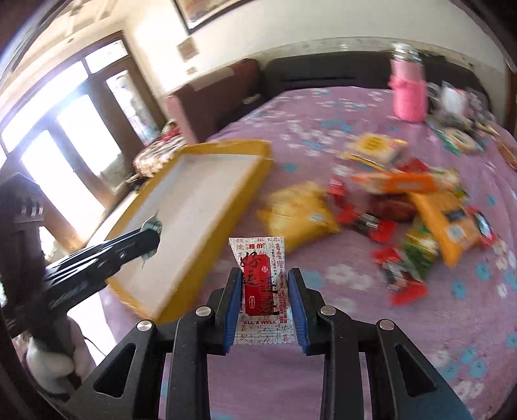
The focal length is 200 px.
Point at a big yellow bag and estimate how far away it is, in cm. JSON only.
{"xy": [297, 213], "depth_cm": 21.4}
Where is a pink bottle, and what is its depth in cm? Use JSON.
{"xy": [408, 83], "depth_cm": 24.9}
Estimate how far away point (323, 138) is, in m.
0.344
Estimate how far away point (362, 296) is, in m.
0.160
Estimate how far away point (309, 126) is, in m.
0.366
